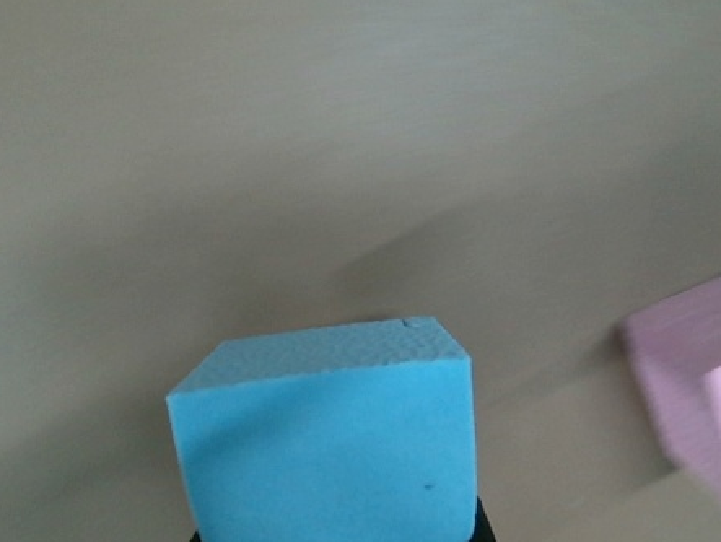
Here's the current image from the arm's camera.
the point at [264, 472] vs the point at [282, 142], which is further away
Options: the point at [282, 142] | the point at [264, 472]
the point at [282, 142]
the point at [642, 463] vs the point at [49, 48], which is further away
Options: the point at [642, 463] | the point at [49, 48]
the point at [642, 463]
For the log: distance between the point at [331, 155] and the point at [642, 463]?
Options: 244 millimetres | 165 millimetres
165 millimetres
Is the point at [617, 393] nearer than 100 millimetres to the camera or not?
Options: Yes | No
No
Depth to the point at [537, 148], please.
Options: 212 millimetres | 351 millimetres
212 millimetres
